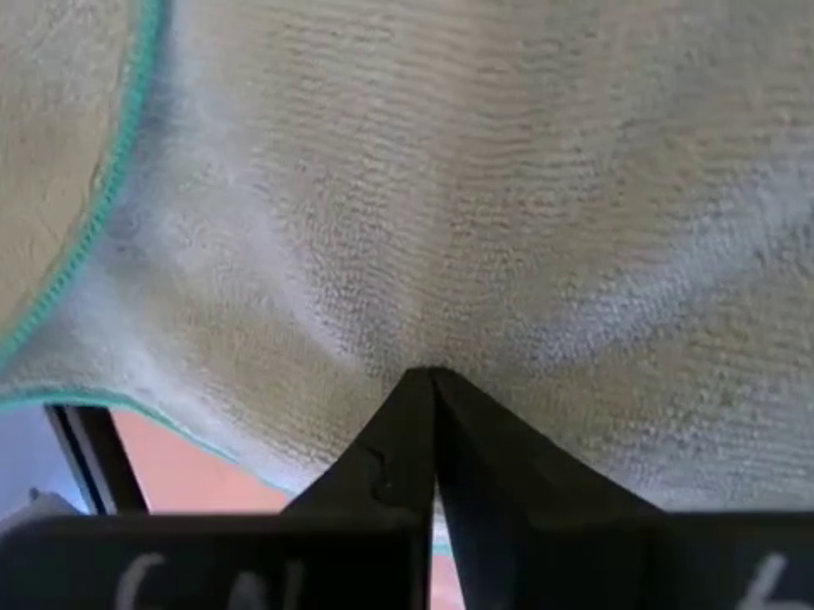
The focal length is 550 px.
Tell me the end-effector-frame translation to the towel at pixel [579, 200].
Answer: Looks like 21 millimetres right, 40 millimetres up and 4 millimetres back.
